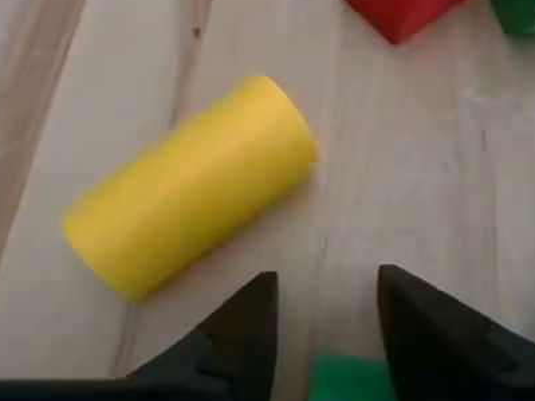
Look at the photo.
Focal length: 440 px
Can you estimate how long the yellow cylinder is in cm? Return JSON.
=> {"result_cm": 5.3}
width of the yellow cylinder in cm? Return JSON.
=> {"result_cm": 2.4}
